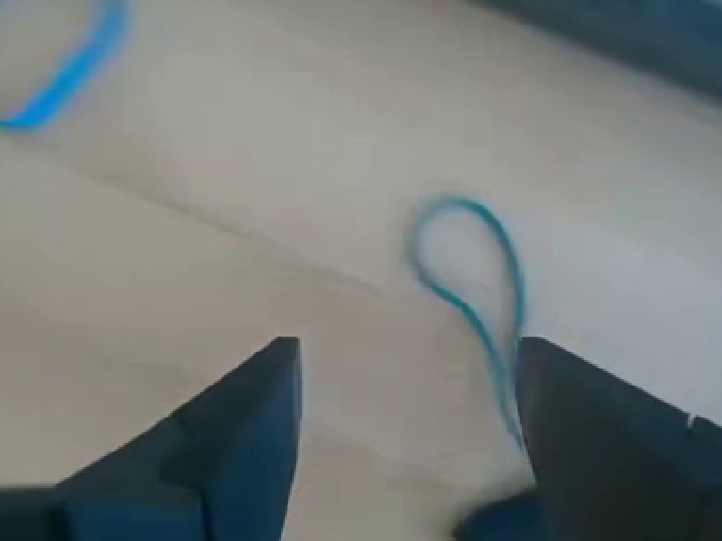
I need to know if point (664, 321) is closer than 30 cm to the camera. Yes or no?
Yes.
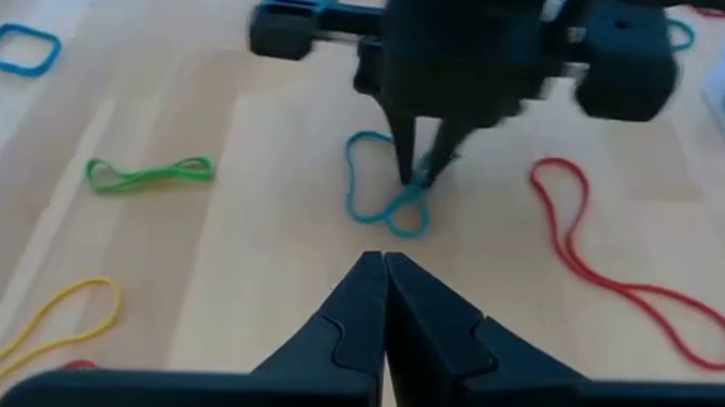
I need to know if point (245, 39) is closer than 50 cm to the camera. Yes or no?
Yes.
